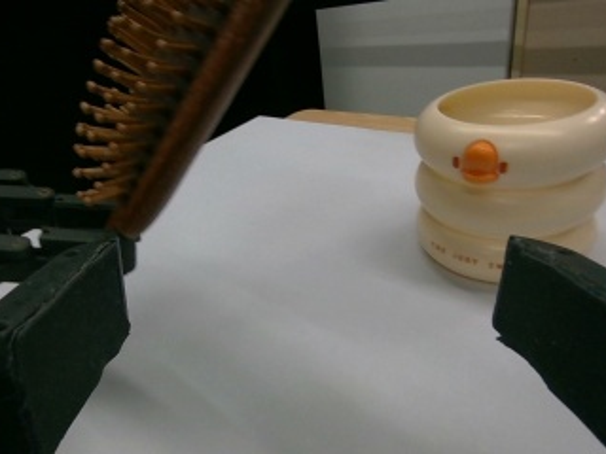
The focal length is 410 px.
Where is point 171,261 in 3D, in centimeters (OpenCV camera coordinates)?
(-11.1, 3.0, 33.9)

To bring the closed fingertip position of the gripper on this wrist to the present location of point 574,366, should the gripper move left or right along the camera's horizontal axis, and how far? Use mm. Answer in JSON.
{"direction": "right", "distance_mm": 49}

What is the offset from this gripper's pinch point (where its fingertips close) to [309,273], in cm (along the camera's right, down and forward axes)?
(0.4, 2.5, 18.7)

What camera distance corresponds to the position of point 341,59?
1.633 m

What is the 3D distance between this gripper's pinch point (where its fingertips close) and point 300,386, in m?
0.132

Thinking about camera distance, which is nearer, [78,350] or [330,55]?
[78,350]

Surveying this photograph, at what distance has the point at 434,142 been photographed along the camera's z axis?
23.4cm

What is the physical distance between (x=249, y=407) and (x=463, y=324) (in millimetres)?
128

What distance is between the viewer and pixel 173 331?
0.268 metres

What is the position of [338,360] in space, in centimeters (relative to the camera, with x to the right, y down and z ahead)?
(1.9, 7.5, 23.2)

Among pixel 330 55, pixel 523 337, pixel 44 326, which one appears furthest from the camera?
pixel 330 55

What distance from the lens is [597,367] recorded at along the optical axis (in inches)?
2.93

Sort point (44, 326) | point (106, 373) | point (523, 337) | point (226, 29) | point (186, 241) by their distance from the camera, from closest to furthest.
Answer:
point (44, 326), point (523, 337), point (226, 29), point (106, 373), point (186, 241)

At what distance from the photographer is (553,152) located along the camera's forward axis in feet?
0.677

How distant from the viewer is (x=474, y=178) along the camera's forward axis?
218mm

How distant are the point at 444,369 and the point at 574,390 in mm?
147

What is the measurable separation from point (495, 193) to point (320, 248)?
0.439 ft

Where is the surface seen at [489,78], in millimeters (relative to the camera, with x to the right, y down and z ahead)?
(595, -477, 1358)

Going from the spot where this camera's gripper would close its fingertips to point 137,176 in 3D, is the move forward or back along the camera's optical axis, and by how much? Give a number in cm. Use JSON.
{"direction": "forward", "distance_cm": 4.5}

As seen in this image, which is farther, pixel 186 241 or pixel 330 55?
pixel 330 55

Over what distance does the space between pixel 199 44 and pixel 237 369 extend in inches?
6.91

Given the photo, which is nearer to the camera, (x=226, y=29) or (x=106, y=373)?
(x=226, y=29)

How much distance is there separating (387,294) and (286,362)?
0.080 m

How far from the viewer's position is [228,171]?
1.571 feet

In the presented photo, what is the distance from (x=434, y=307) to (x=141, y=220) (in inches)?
7.01

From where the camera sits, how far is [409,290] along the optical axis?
0.269m

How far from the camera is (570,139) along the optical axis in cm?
20.6
